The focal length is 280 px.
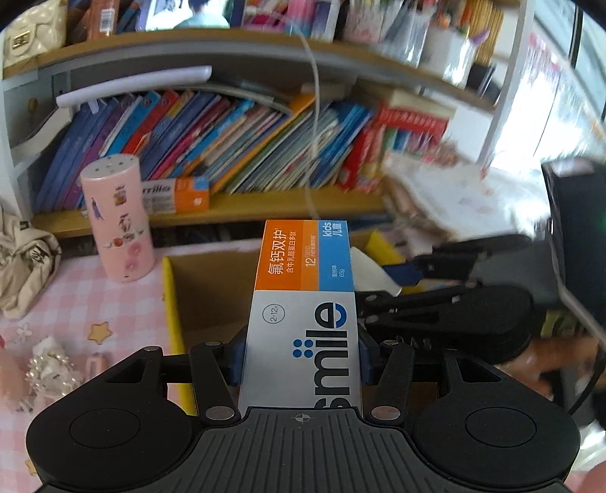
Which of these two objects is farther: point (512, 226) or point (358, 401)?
point (512, 226)

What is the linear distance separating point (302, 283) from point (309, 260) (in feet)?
0.049

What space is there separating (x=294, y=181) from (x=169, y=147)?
245 millimetres

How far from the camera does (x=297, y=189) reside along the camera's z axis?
0.551m

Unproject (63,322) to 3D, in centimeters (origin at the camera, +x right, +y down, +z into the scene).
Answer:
(-32.5, 8.1, 27.3)

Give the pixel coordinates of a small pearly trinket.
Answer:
[53, 364]

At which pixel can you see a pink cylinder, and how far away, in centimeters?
[119, 220], 29.2 centimeters

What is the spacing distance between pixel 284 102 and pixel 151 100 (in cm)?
22.7

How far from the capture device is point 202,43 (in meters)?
0.324

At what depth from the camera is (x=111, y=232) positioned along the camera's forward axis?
29.5 centimetres

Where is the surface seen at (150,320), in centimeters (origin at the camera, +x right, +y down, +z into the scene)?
(-19.4, 7.3, 31.6)

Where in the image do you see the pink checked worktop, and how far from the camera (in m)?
[87, 300], 0.310 m

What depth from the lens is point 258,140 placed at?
45.1 cm

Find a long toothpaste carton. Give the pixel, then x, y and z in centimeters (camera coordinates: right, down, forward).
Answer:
(303, 303), at (0.0, 2.0, 13.3)

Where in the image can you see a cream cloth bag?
[27, 266]

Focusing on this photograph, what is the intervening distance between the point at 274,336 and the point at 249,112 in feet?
1.368

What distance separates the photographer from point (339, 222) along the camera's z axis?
0.169 metres

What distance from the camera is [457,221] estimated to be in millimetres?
395

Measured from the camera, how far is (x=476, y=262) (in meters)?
0.154

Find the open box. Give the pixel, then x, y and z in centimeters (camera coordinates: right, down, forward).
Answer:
(197, 288), at (-11.0, 2.7, 27.7)

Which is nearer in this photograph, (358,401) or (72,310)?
(358,401)

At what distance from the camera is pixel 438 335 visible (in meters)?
0.111

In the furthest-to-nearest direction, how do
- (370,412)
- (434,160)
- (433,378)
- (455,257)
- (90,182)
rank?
(434,160)
(90,182)
(455,257)
(433,378)
(370,412)
